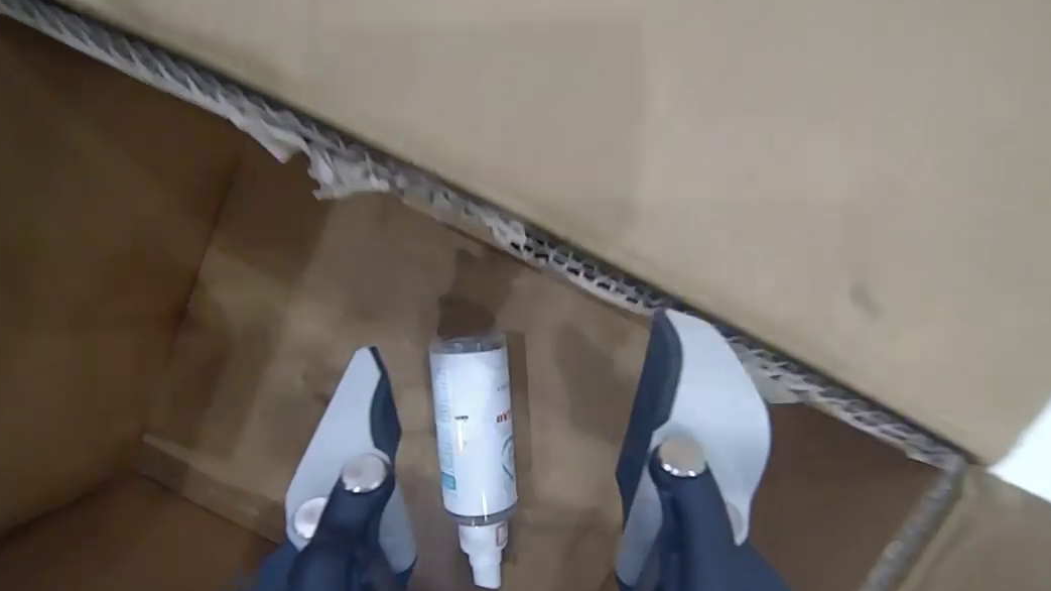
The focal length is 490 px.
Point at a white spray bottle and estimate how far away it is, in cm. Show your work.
Location: (472, 441)
Opposite edges: (438, 466), (514, 460)
Span in the image = √((514 - 438)² + (466 - 460)²) = 76 px
True span ≈ 3.7 cm
Depth = focal length · true span / span in the image = 490 · 3.7 / 76 = 23.9 cm
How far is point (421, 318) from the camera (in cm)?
26.8
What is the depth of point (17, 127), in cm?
13.5
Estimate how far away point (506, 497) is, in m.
0.24
